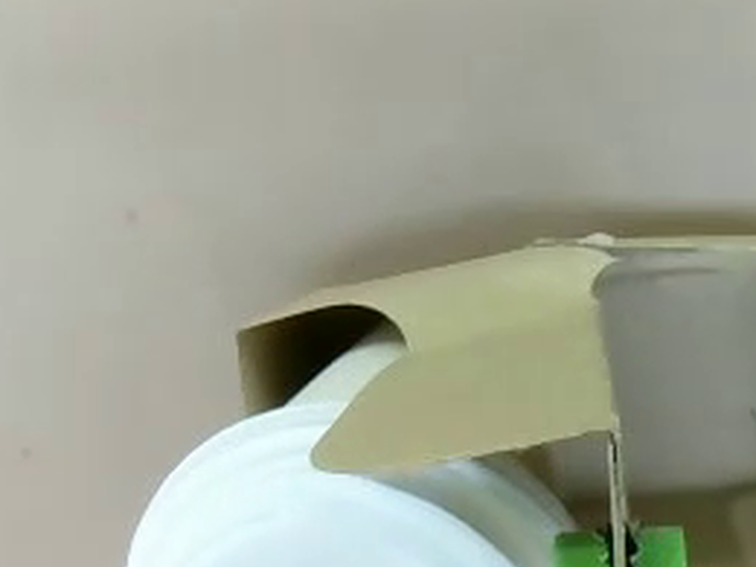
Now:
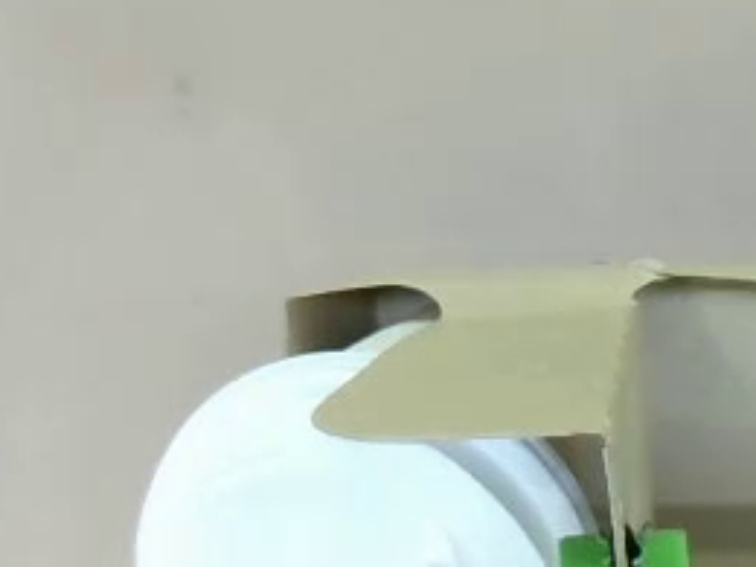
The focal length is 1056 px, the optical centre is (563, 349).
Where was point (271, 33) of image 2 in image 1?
out of view
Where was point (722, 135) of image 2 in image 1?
out of view
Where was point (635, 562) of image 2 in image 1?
on the gripper
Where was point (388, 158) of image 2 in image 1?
out of view
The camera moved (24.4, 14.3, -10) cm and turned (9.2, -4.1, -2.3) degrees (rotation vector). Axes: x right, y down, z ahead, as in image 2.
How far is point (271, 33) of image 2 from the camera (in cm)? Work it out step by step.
Same point in image 1: out of view, so can't triangulate
Estimated depth ≈ 43.4 cm
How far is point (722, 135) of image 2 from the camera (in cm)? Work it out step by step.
Same point in image 1: out of view, so can't triangulate
Estimated depth ≈ 41.8 cm
